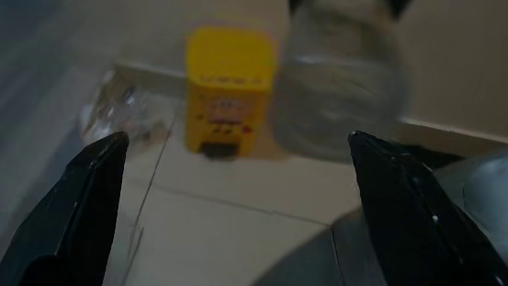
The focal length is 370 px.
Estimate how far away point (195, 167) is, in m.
1.002
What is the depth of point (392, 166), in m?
0.088
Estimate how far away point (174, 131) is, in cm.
108.5
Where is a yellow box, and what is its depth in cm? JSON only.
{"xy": [231, 86], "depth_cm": 86.5}
